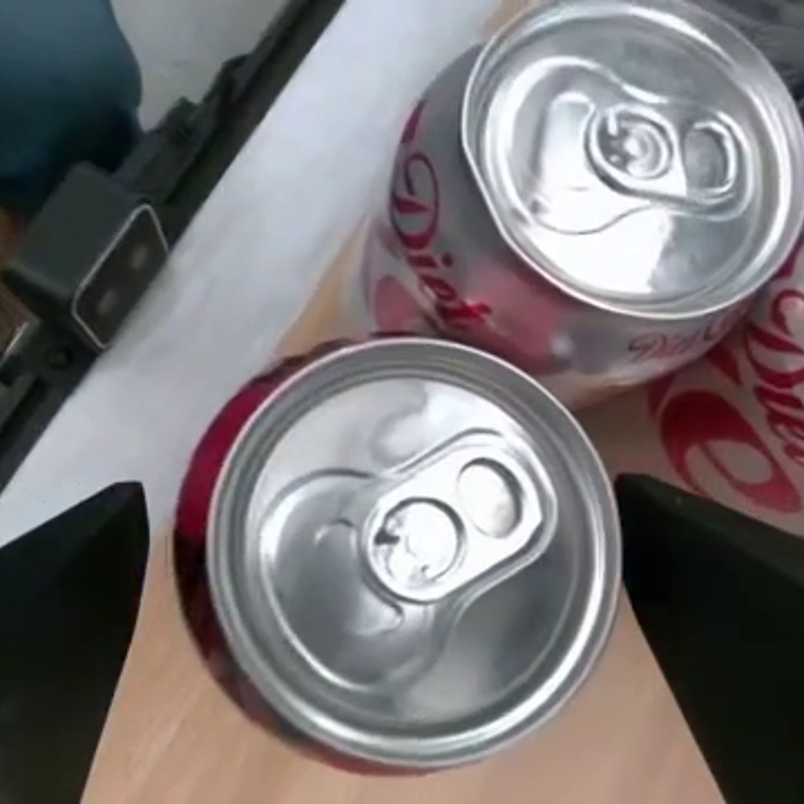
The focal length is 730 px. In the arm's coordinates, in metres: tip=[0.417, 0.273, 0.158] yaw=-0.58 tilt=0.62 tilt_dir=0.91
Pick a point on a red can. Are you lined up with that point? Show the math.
Red can: pixel (389, 548)
Going straight down, the gripper lands at: (377, 526)
Offset right in the picture ≈ -0.001 m
Offset up in the picture ≈ -0.004 m
Picture right, in the arm's axes = (cos(yaw), sin(yaw)) = (cos(-0.58), sin(-0.58)) = (0.836, -0.548)
Picture up, in the arm's axes = (-sin(yaw), cos(yaw)) = (0.548, 0.836)
Move = offset right · picture right + offset up · picture up = -0.001 · (0.836, -0.548) + (-0.004) · (0.548, 0.836) = (-0.003, -0.003) m
New position = tip + move = (0.417, 0.273) + (-0.003, -0.003) = (0.414, 0.270) m
Length of the move = √((-0.003)² + (-0.003)²) = 0.004 m
Lined up (within 0.02 m)? 0.004 < 0.02, so yes
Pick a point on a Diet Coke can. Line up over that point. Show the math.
Diet Coke can: pixel (601, 166)
Going straight down, the gripper lands at: (377, 526)
Offset right in the picture ≈ 0.033 m
Offset up in the picture ≈ 0.053 m
Picture right, in the arm's axes = (cos(yaw), sin(yaw)) = (cos(-0.58), sin(-0.58)) = (0.836, -0.548)
Picture up, in the arm's axes = (-sin(yaw), cos(yaw)) = (0.548, 0.836)
Move = offset right · picture right + offset up · picture up = 0.033 · (0.836, -0.548) + 0.053 · (0.548, 0.836) = (0.057, 0.026) m
New position = tip + move = (0.417, 0.273) + (0.057, 0.026) = (0.474, 0.299) m
Length of the move = √(0.057² + 0.026²) = 0.063 m
Already lined up (within 0.02 m)? 0.063 ≥ 0.02, so no
